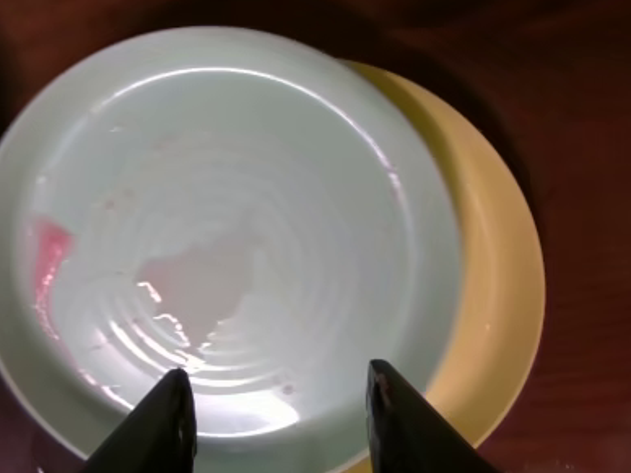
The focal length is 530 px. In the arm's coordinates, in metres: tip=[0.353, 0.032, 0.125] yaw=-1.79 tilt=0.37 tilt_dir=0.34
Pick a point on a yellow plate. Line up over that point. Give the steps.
Yellow plate: at (501, 290)
Spot straight below the gripper: (324, 274)
Gap right in the picture ~ 0.067 m
Gap up in the picture ~ -0.007 m
Picture right, in the arm's axes = (cos(yaw), sin(yaw)) = (cos(-1.79), sin(-1.79)) = (-0.217, -0.976)
Picture up, in the arm's axes = (-sin(yaw), cos(yaw)) = (0.976, -0.217)
Move = gap right * picture right + gap up * picture up = 0.067 * (-0.217, -0.976) + (-0.007) * (0.976, -0.217) = (-0.021, -0.064) m
New position = tip + move = (0.353, 0.032) + (-0.021, -0.064) = (0.332, -0.032) m
Length of the move = sqrt((-0.021)**2 + (-0.064)**2) = 0.067 m
Lined up to begin with (within 0.02 m)? 0.067 >= 0.02, so no
